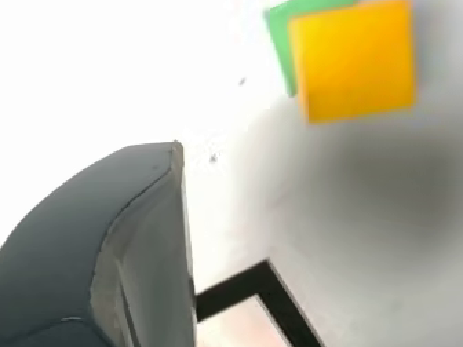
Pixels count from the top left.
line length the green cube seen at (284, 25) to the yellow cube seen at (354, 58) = 3.6 cm.
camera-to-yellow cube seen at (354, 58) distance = 21.5 cm.
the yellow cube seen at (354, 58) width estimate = 4.6 cm.
